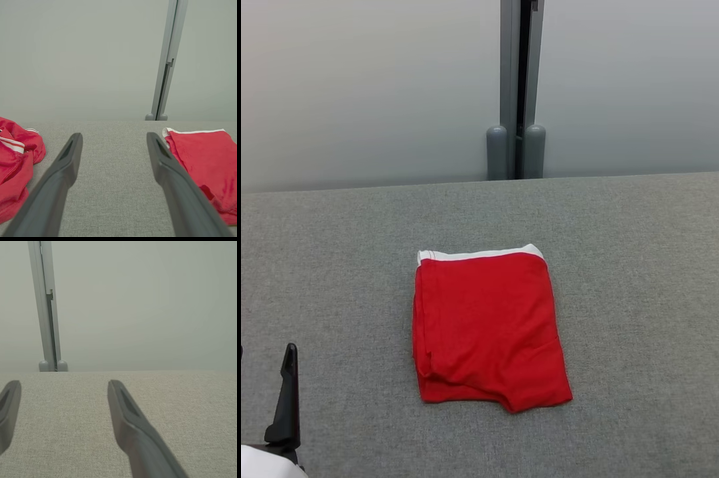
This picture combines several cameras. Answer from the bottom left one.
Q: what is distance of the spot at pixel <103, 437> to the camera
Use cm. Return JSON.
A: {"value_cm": 31}
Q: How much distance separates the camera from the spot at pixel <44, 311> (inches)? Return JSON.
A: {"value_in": 28}
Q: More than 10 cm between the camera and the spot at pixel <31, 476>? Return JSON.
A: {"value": true}
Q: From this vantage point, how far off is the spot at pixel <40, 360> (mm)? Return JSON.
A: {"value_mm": 801}
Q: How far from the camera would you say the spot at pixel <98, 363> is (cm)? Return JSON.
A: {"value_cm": 83}
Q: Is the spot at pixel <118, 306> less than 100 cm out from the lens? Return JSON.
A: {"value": true}
